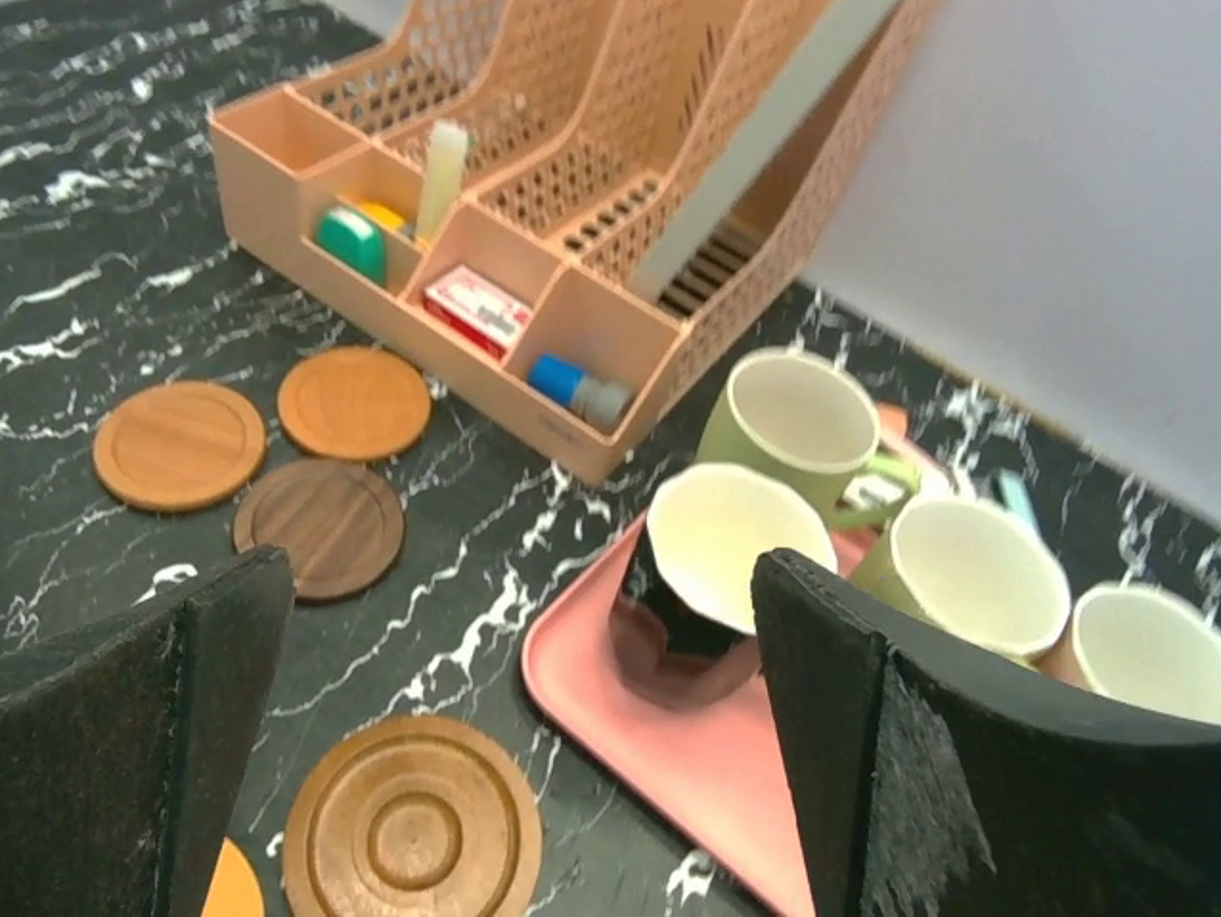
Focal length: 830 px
### right or left: where does the plain orange-brown round wooden coaster at [178, 448] have to go to get to the olive green cup at [793, 427]?
right

### Given a 70 mm finger opening, is the plain orange-brown round wooden coaster at [178, 448] too wide?
yep

